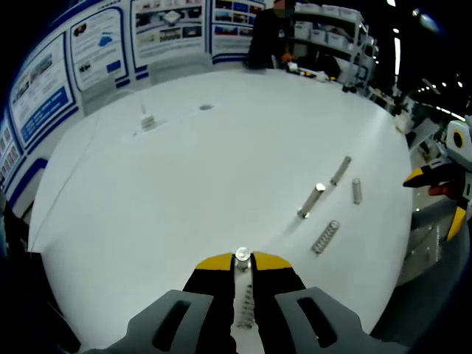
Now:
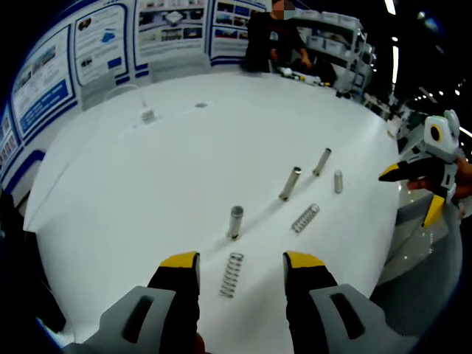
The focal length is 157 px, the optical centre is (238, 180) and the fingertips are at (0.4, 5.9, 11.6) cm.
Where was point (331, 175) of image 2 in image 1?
[349, 184]
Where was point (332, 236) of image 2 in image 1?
[352, 253]
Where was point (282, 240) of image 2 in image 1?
[301, 262]
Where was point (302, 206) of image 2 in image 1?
[321, 222]
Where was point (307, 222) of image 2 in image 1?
[328, 241]
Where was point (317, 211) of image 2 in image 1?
[337, 227]
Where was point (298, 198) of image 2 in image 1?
[316, 213]
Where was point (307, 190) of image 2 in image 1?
[325, 204]
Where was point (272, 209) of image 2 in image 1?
[291, 228]
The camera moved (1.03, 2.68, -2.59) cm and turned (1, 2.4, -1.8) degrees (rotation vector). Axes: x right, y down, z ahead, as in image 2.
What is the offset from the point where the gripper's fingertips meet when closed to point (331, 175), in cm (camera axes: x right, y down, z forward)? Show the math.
Match in image 1: (349, 184)
Lens distortion: too large to triangulate
Depth ≈ 27.8 cm
Right of the camera ≈ 18.8 cm
Down from the camera ≈ -1.1 cm
From the fingertips = (right, down, depth) − fingertips = (18.8, -1.1, 27.8) − (0.4, 5.9, 11.6) = (18.4, -7.0, 16.2) cm
Between the fingers? no
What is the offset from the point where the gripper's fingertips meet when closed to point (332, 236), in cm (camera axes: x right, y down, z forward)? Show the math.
Match in image 1: (352, 253)
Lens distortion: too large to triangulate
Depth ≈ 18.9 cm
Right of the camera ≈ 13.8 cm
Down from the camera ≈ 8.2 cm
From the fingertips = (right, down, depth) − fingertips = (13.8, 8.2, 18.9) − (0.4, 5.9, 11.6) = (13.4, 2.3, 7.3) cm
Between the fingers? no
